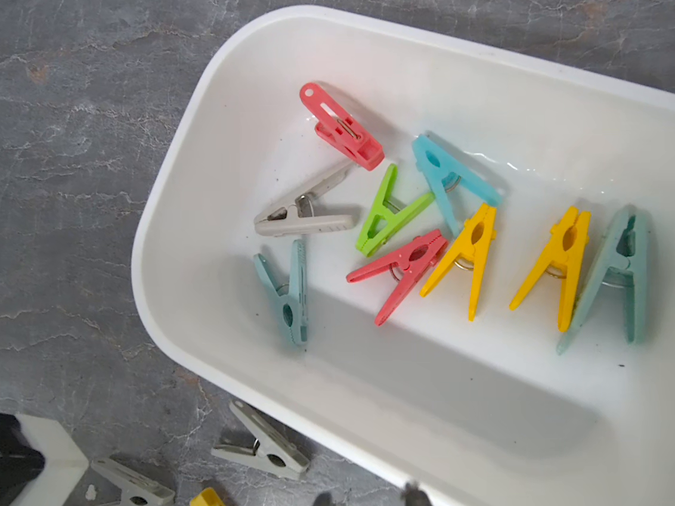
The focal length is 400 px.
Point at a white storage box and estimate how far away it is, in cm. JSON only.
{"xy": [177, 191], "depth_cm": 19.4}
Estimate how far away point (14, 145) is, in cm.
30.8
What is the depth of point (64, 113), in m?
0.301
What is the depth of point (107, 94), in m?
0.294
